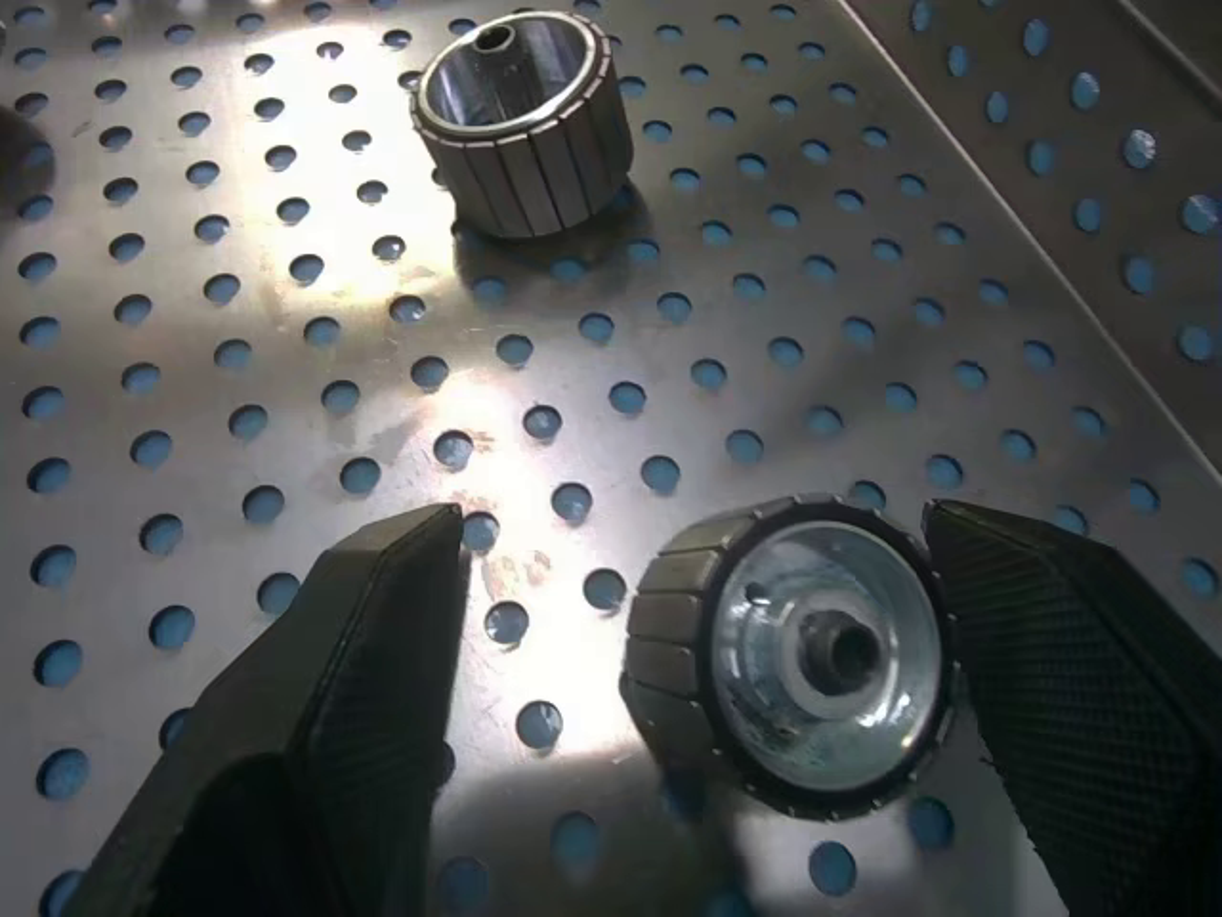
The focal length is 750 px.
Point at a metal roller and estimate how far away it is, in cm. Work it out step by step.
Pixel: (520, 148)
Edge pixels: (429, 147), (621, 104)
Apparent span = sqrt((621 - 429)^2 + (147 - 104)^2) = 197 px
True span: about 3.4 cm
Distance = focal length * true span / apparent span = 750 * 3.4 / 197 = 12.9 cm
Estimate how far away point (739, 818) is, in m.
0.098
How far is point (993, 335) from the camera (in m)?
0.135
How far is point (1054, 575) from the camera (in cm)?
7.5
